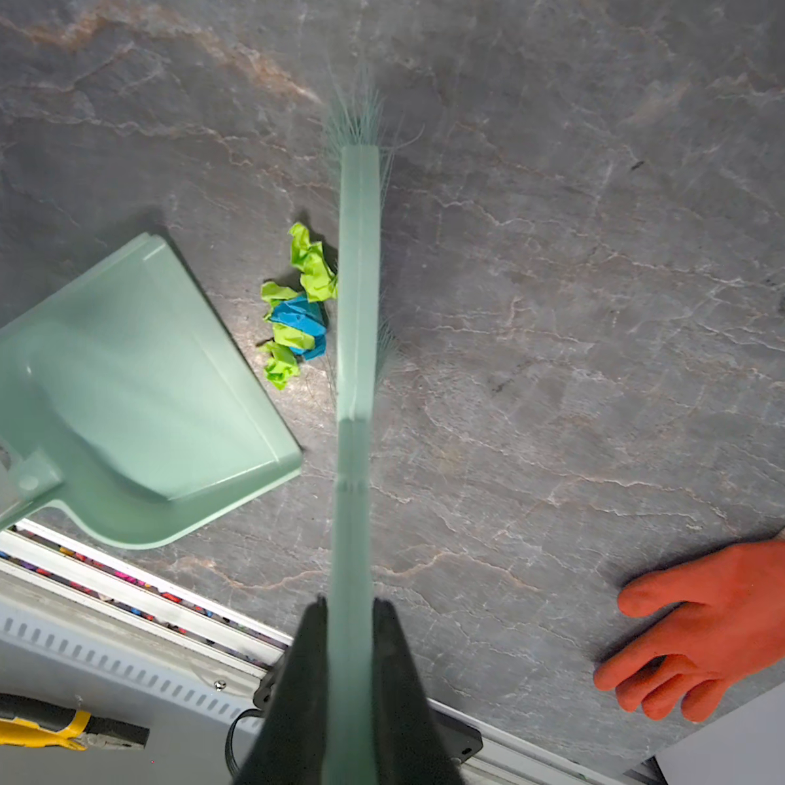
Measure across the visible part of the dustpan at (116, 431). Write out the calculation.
Actual size ~ 15.1 cm
Opposite edges: (37, 304), (181, 535)
Apparent size = sqrt((181 - 37)**2 + (535 - 304)**2) = 272 px
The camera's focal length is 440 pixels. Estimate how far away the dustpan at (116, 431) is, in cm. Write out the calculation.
Depth = focal length * actual size / apparent size = 440 * 15.1 / 272 = 24.4 cm
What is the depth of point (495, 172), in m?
0.199
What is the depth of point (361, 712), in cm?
7.1
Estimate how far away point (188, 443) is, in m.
0.267
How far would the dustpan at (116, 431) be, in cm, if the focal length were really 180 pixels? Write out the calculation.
Depth = focal length * actual size / apparent size = 180 * 15.1 / 272 = 10.0 cm
